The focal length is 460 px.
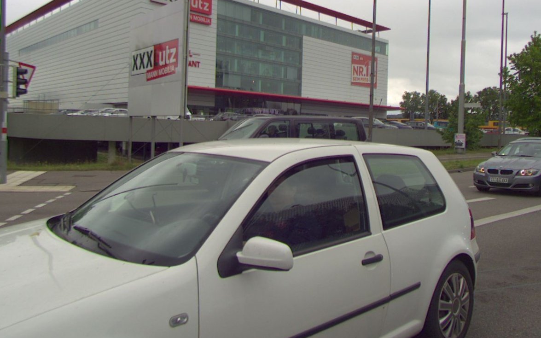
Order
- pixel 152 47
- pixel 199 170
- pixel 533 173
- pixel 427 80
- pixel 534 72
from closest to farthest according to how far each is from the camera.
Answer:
pixel 199 170, pixel 533 173, pixel 152 47, pixel 427 80, pixel 534 72

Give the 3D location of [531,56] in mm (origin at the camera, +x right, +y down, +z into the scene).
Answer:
(23406, -9711, 40351)

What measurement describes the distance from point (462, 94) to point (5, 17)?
81.9 ft

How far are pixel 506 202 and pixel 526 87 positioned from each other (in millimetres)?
37322

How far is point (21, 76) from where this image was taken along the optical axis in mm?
12456

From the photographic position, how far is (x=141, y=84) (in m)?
19.2

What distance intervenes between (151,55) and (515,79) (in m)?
36.8

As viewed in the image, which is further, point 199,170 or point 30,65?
point 30,65

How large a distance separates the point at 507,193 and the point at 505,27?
26.2 metres

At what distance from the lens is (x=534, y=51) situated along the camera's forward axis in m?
40.6

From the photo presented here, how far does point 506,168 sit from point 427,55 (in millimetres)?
27891

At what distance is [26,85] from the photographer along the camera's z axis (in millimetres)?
13151

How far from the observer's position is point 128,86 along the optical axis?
801 inches

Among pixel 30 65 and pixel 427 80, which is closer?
pixel 30 65

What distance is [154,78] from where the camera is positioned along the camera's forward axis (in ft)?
60.0

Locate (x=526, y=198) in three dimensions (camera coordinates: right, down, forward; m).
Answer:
(6.15, 0.66, 11.10)

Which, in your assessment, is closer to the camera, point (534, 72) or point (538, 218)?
point (538, 218)

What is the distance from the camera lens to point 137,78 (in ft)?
63.9

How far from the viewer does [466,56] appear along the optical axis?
28.2m

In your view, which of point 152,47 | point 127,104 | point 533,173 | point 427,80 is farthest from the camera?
point 427,80

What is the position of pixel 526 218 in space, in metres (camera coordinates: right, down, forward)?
(4.63, 0.84, 8.38)

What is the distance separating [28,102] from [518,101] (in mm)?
59848

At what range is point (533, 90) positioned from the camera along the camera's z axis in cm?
4125
